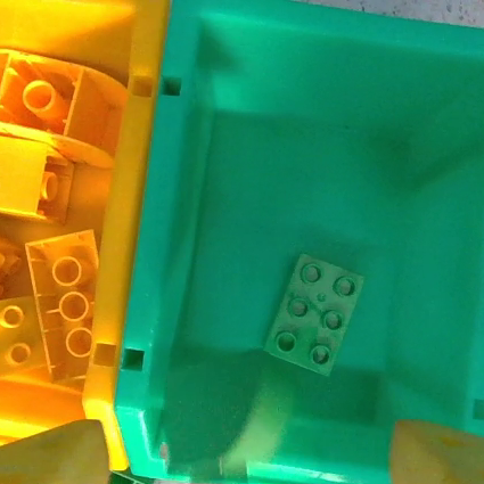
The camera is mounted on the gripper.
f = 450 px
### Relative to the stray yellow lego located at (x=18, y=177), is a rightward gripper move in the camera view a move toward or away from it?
away from

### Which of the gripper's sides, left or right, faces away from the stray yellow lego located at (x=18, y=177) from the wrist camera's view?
right

